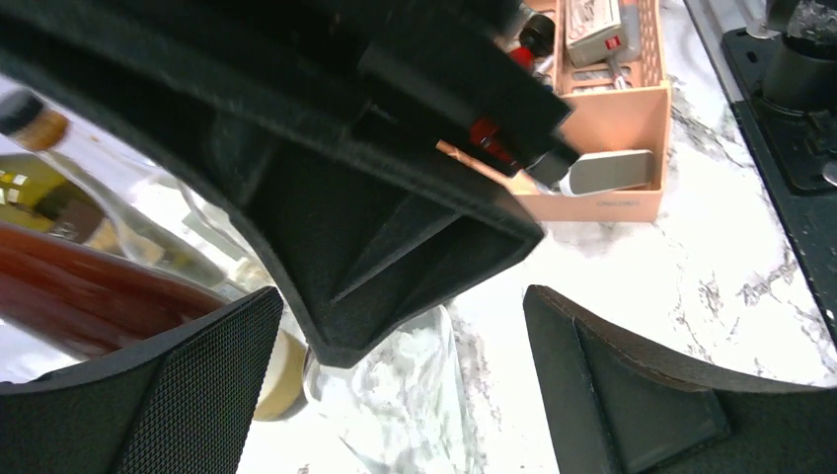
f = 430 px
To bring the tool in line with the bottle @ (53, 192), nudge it left.
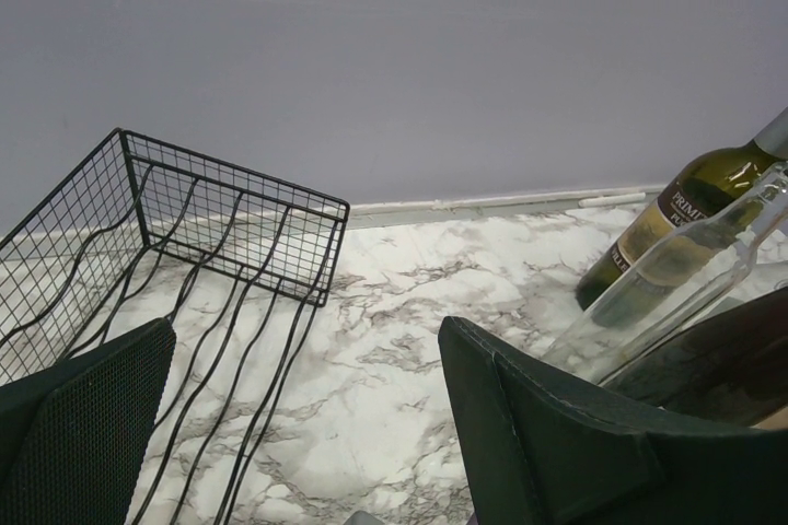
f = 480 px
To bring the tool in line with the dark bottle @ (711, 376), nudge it right.
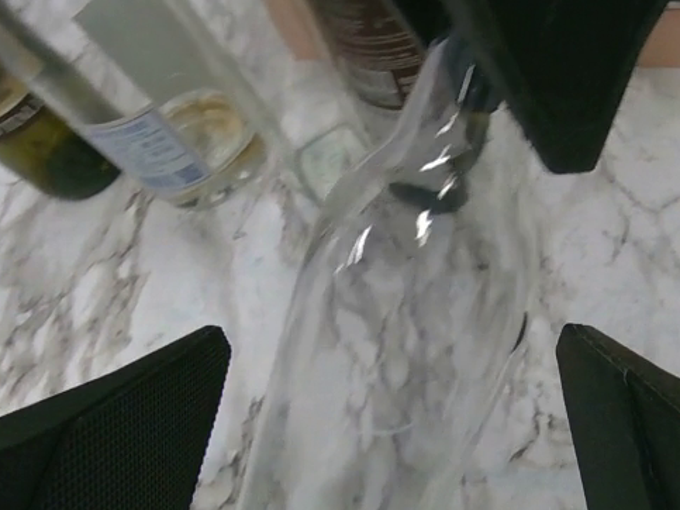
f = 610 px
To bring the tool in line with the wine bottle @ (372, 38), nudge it left.
